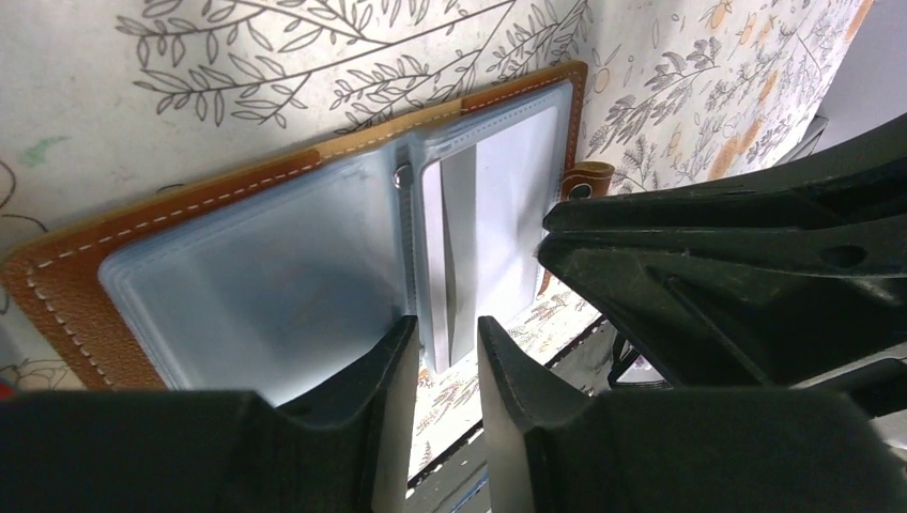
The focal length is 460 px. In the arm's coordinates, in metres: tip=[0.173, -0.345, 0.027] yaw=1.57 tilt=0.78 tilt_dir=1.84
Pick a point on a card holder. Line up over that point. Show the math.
Card holder: pixel (237, 283)
Spot straight below the gripper: (436, 309)
Offset right in the image ~ -0.053 m
Offset up in the image ~ 0.041 m
Image right, in the arm's axes = (cos(yaw), sin(yaw)) = (cos(1.57), sin(1.57)) = (0.001, 1.000)
Image up, in the arm's axes = (-sin(yaw), cos(yaw)) = (-1.000, 0.001)
Move = offset right * image right + offset up * image up = -0.053 * (0.001, 1.000) + 0.041 * (-1.000, 0.001) = (-0.041, -0.053) m
Target = tip + move = (0.173, -0.345) + (-0.041, -0.053) = (0.132, -0.398) m
Length of the move = sqrt((-0.041)**2 + (-0.053)**2) = 0.067 m
Lined up already (within 0.02 m)? 0.067 >= 0.02, so no
